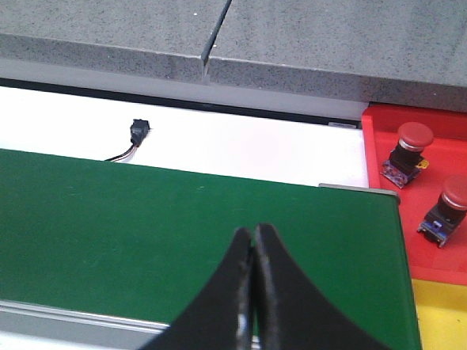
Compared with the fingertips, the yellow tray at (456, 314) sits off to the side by 18.8 cm to the right.
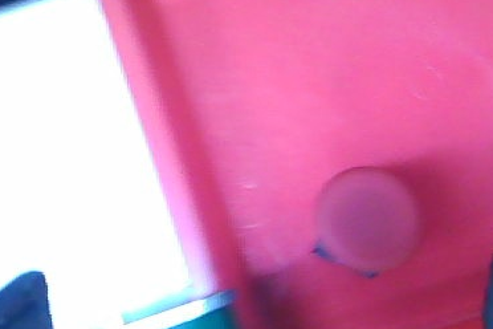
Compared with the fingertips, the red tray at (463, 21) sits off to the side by 9.3 cm to the right.
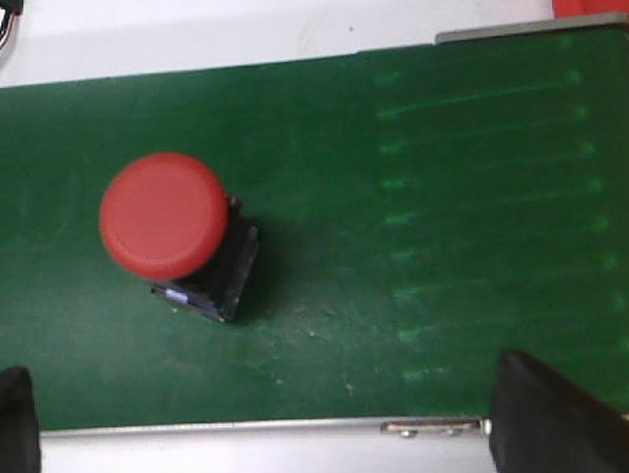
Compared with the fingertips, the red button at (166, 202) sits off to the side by 3.0 cm to the left.
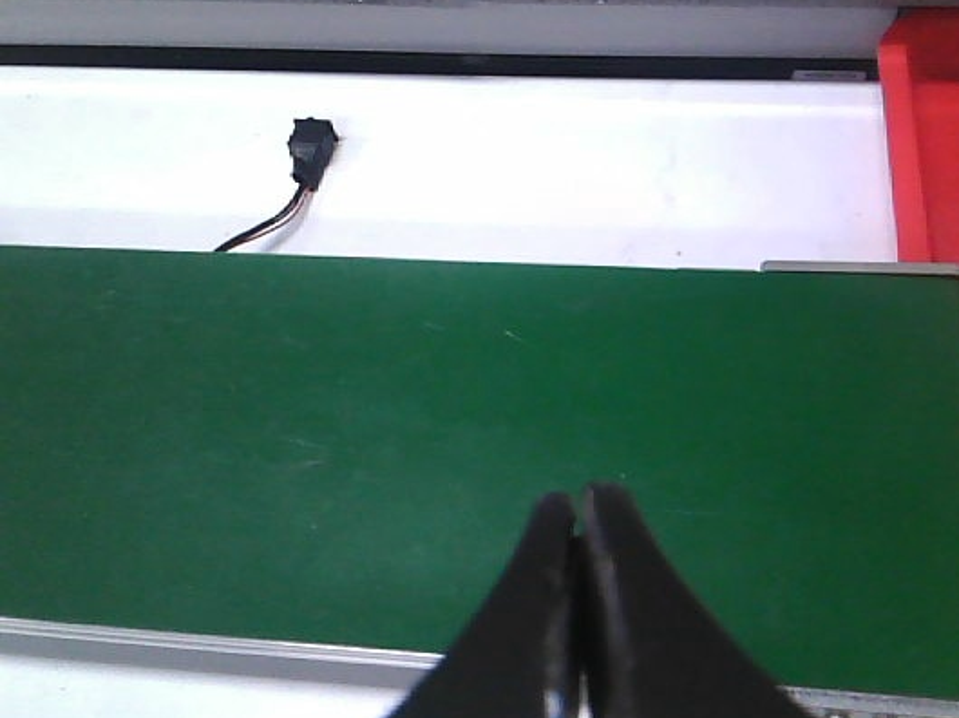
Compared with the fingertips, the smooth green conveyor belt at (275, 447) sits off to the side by 11.0 cm to the left.
